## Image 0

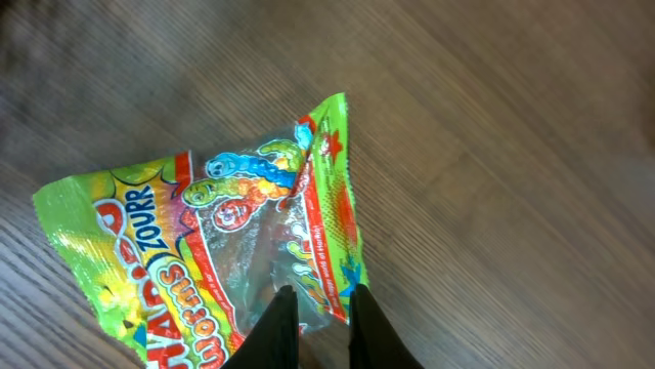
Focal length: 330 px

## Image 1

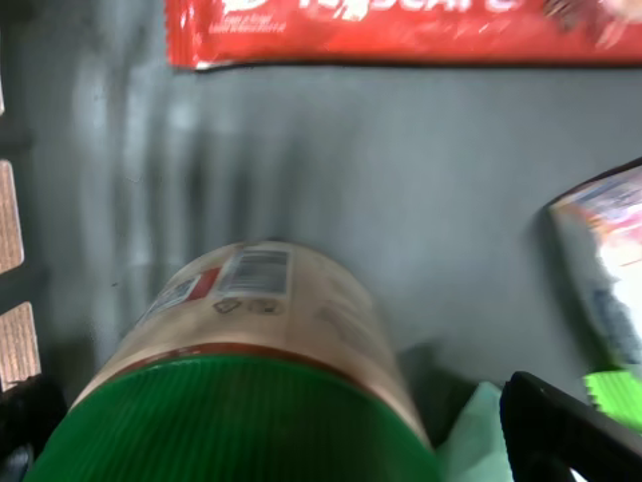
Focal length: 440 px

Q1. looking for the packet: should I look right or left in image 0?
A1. Left

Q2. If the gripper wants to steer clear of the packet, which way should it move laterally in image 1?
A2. Left

